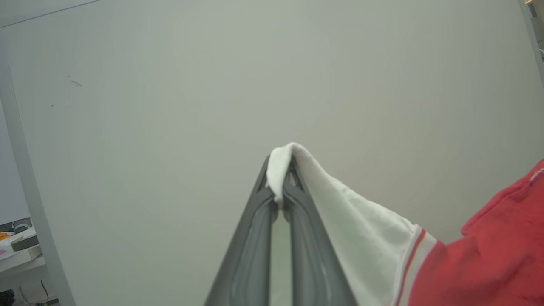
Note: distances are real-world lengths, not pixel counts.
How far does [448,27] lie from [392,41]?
16.6cm

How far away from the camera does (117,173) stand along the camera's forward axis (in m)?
0.415

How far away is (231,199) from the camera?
15.30 inches

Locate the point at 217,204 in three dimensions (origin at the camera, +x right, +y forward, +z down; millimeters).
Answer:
(-102, 389, 109)

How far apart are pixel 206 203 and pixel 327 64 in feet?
1.126

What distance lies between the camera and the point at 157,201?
38.8 cm

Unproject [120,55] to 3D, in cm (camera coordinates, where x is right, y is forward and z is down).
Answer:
(-30.7, 40.9, -18.3)

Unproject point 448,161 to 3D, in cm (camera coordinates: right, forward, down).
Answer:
(39.5, 45.3, 3.4)

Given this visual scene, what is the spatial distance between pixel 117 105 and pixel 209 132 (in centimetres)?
20.6

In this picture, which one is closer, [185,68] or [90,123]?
[185,68]

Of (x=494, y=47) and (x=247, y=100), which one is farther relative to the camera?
(x=494, y=47)

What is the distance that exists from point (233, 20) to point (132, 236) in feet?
1.482

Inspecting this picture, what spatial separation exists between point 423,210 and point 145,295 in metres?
0.606

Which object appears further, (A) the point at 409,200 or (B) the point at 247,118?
(A) the point at 409,200

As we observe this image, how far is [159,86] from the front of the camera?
0.386m

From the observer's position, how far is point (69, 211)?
443mm

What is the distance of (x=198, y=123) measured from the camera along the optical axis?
0.386 metres

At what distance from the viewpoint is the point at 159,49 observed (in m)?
0.387

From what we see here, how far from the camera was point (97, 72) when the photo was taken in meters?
0.432

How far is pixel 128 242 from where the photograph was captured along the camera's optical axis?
0.384 m

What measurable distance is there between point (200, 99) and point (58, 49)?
39.1 centimetres
